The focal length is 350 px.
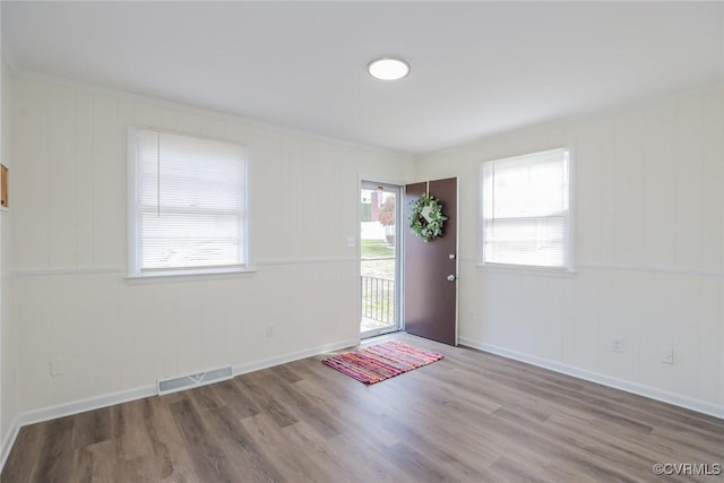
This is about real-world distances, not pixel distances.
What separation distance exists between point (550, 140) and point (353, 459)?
3335 mm

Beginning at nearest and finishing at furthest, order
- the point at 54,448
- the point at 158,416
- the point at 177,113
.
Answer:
1. the point at 54,448
2. the point at 158,416
3. the point at 177,113

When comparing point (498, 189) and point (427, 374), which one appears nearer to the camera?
point (427, 374)

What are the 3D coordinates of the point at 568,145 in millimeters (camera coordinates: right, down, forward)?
(1992, -928, 3365)

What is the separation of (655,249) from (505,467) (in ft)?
7.16

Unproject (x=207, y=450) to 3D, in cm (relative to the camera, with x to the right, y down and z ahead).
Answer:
(-96, 130, 217)

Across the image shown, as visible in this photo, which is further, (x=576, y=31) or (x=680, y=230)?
(x=680, y=230)

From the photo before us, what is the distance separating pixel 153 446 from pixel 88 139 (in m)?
2.25

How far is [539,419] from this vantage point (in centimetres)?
255

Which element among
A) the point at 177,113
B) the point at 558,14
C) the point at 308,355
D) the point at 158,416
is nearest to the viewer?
the point at 558,14

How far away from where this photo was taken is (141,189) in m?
2.87

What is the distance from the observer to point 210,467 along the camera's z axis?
201cm

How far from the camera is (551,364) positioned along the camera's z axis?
351 cm

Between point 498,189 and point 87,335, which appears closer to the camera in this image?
point 87,335

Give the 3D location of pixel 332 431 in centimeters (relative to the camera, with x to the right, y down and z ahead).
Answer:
(-20, 130, 238)

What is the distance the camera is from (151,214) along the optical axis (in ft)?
9.57

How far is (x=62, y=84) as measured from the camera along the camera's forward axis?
8.30 feet

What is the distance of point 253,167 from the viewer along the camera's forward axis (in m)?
3.47

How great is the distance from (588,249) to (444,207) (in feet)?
5.41

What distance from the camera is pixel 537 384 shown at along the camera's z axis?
3.17 metres

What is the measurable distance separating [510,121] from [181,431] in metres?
3.80

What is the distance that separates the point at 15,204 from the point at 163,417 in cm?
180

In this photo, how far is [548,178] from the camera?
3.55m
